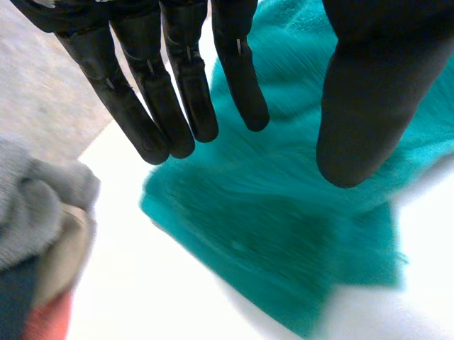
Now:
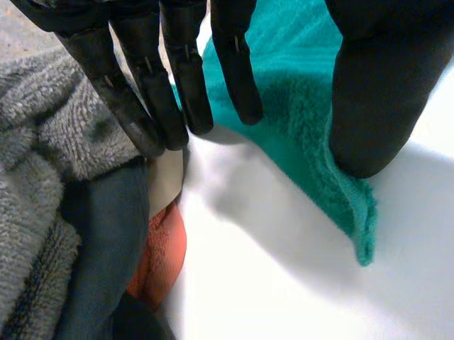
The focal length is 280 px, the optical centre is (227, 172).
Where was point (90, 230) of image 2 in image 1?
out of view
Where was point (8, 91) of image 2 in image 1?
out of view
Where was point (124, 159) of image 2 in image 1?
[12, 260]
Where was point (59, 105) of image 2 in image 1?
out of view
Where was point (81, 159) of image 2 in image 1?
out of view
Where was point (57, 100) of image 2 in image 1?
out of view
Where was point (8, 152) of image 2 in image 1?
out of view
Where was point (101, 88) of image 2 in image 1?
on the gripper
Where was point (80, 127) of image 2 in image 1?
out of view
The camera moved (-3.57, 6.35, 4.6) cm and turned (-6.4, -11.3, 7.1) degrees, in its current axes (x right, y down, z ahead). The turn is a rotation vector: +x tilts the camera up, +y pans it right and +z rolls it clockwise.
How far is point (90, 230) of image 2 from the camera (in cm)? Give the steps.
Match in image 1: out of view, so can't triangulate
Depth by eye ~ 15.7 cm
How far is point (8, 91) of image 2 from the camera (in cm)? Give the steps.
Match in image 1: out of view, so can't triangulate
Depth by eye ~ 14.5 cm
